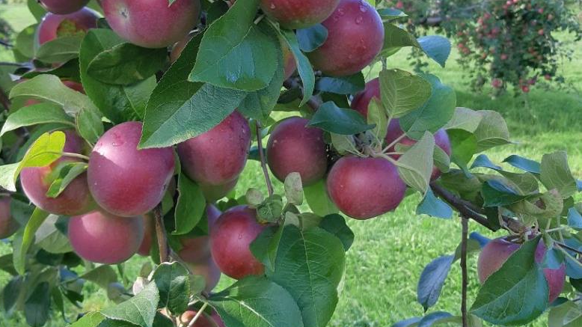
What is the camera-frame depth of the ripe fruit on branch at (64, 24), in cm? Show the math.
Edges: (36, 36), (99, 17)
True span parallel to the image plane ≈ 9.0 cm
Span in pixels = √((99 - 36)² + (36 - 17)²) = 66 px
Focal length ≈ 700 px
Distance from the camera = focal length × true span / span in pixels = 700 × 9.0 / 66 = 95.5 cm
